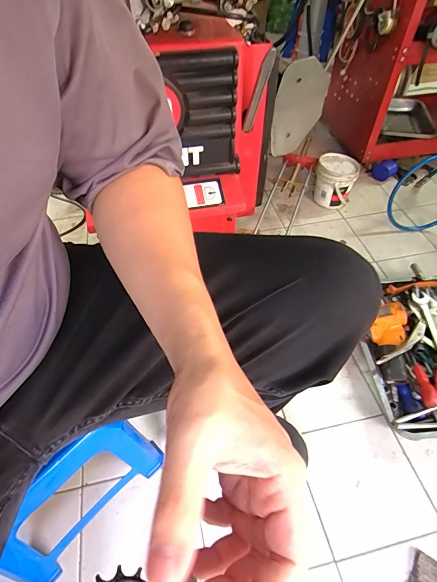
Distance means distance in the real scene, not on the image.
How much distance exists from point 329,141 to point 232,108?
2.931 feet

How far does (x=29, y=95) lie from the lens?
0.180 m

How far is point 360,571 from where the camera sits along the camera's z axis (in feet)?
1.789

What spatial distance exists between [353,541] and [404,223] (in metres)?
0.891

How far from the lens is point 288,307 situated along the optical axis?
30.5cm

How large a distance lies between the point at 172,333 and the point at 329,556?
558mm

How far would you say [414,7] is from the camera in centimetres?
80.6

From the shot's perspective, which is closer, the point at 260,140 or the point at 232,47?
the point at 232,47

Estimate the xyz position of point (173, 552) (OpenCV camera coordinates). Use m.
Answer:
(-0.017, 0.102, 0.135)

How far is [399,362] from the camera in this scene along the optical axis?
71.0 centimetres

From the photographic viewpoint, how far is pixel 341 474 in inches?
24.88

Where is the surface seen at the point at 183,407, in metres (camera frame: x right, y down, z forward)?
(-0.017, 0.058, 0.172)

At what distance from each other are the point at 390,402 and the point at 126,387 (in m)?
0.583

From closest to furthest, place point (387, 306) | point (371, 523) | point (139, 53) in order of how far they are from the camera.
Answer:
1. point (139, 53)
2. point (371, 523)
3. point (387, 306)

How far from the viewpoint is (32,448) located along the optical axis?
311 mm

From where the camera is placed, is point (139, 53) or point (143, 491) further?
point (143, 491)

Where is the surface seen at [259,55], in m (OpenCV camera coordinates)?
(0.083, -0.470, 0.693)

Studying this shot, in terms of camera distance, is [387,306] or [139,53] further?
[387,306]

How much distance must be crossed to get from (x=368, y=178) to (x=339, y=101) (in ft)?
1.040

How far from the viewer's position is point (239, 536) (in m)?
0.194

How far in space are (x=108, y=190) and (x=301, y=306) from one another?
19.4 centimetres

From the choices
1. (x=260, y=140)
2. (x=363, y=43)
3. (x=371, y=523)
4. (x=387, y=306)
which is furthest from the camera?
(x=363, y=43)

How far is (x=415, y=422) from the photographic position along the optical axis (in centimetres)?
65.3
